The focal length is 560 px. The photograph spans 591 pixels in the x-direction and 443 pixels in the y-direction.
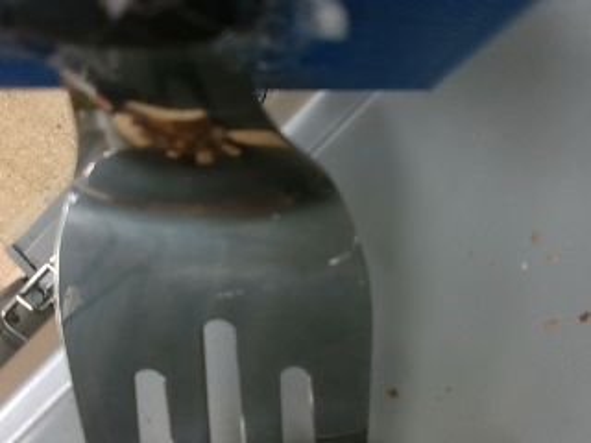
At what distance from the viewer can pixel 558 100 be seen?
133 millimetres

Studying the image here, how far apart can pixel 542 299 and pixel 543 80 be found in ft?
0.177

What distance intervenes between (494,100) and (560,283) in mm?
49

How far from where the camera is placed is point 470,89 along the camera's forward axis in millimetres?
132

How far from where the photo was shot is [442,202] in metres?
0.137

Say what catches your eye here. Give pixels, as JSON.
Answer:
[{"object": "slotted metal spatula", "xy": [204, 277]}]

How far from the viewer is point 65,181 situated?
0.379m

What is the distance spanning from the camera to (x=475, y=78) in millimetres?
132

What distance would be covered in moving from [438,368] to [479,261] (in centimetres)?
3.0

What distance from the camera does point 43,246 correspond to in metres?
0.316

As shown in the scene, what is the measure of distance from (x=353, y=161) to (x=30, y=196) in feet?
1.030

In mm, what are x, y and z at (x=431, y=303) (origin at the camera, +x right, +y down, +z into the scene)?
(32, 21, 142)

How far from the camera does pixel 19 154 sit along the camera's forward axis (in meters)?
0.375

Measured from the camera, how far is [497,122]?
13.4 centimetres

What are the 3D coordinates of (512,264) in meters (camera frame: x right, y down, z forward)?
(0.052, 0.011, 0.141)
